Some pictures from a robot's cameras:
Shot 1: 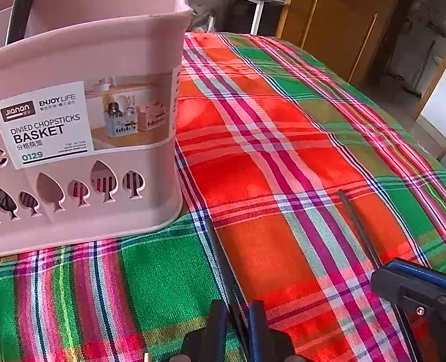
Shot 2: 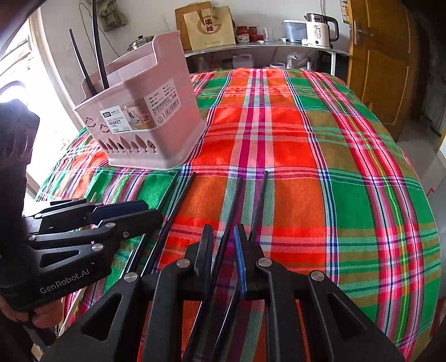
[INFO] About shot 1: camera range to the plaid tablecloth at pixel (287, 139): 22 centimetres.
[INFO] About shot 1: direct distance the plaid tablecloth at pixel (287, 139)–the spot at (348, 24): 144 centimetres.
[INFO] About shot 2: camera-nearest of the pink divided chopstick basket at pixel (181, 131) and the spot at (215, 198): The spot at (215, 198).
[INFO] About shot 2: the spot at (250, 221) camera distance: 13 centimetres.
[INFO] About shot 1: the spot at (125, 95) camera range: 9 centimetres.
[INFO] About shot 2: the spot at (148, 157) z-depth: 18 centimetres.
